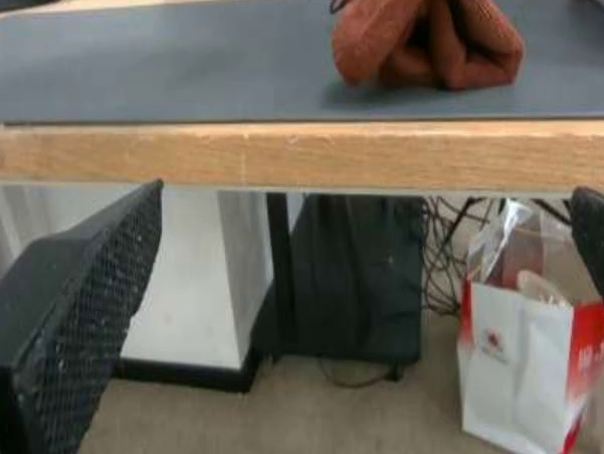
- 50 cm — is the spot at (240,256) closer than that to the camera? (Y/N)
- N.
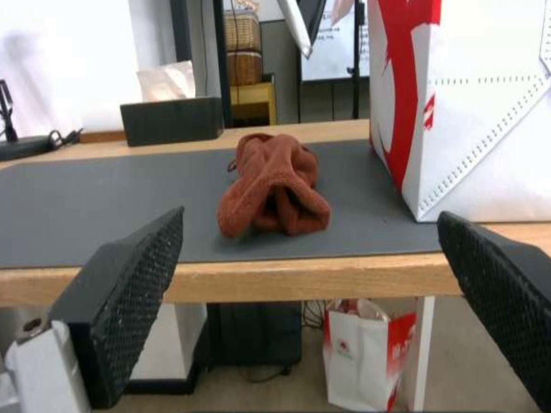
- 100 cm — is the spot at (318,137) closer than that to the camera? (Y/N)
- Y.
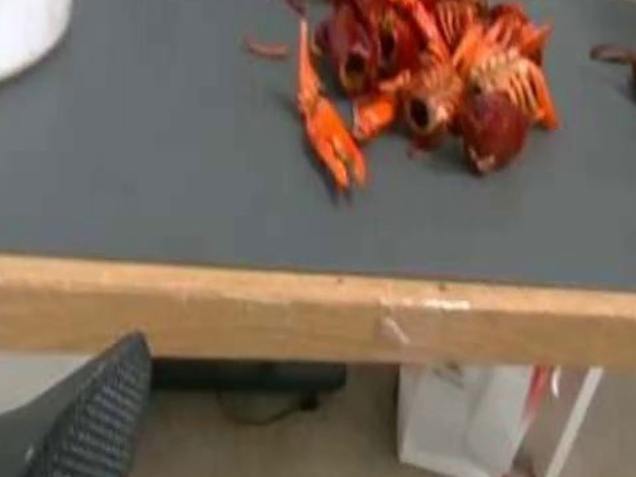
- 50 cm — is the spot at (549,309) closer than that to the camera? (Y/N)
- Y.
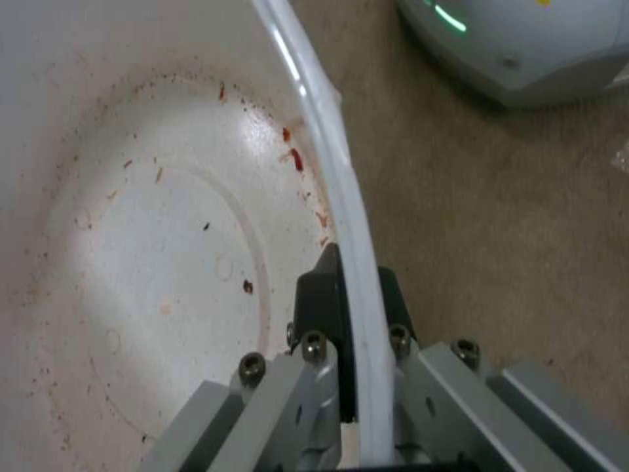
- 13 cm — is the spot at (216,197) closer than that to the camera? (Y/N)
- N.
